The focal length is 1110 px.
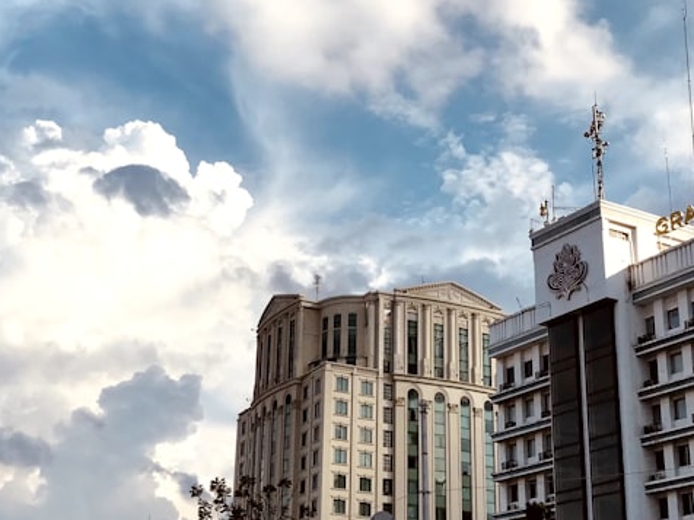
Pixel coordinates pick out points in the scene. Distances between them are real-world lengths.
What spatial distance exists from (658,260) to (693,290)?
3.85 meters

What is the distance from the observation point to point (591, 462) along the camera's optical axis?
66965mm

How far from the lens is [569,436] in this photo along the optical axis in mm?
69022

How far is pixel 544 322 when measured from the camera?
7266 cm

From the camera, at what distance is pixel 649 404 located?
65.1 meters

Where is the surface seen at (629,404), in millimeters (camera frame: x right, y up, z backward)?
(16573, -8527, -65824)

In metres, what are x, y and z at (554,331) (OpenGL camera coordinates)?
(13.38, -4.64, -72.10)

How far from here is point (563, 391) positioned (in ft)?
231

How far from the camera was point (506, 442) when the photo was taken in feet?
248

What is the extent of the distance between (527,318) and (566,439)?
31.8 feet

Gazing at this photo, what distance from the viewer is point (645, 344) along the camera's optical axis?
6551cm

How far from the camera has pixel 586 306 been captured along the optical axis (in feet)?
227

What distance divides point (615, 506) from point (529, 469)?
28.0 ft

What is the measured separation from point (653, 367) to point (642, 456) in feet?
17.2

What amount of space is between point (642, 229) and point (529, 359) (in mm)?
11636

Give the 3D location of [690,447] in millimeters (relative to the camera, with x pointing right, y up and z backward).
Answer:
(18911, -10407, -61778)

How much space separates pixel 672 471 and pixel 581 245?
1561 centimetres

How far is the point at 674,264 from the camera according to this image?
6589 cm
